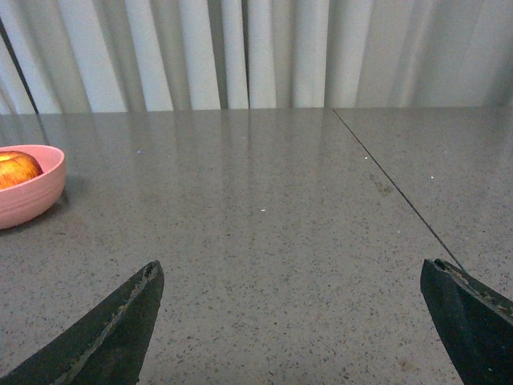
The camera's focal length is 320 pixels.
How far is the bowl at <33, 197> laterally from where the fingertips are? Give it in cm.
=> It's 22.7 cm left.
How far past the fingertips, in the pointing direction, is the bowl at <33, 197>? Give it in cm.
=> 19.1 cm from the fingertips.
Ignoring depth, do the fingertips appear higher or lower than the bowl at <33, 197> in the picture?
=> The fingertips are lower in the picture.
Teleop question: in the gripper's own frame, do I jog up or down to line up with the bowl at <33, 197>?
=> Shift down.
